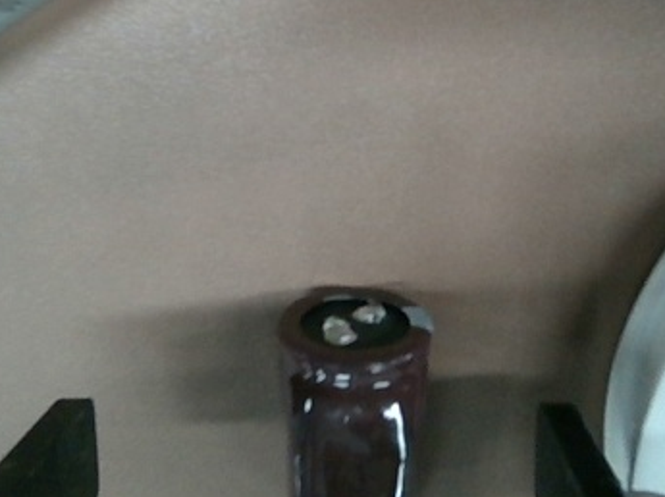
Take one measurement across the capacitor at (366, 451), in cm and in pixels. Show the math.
Physical size ~ 2.4 cm
Edges: (290, 451), (417, 451)
Size in pixels = 417 - 290 = 127 px
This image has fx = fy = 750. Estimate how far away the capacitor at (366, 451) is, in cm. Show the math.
Distance = focal length * physical size / size in pixels = 750 * 2.4 / 127 = 14.2 cm
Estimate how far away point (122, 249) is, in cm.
16.1
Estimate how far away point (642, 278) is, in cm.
14.9
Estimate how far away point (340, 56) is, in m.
0.14
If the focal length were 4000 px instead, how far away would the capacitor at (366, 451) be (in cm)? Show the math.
Distance = focal length * physical size / size in pixels = 4000 * 2.4 / 127 = 75.6 cm
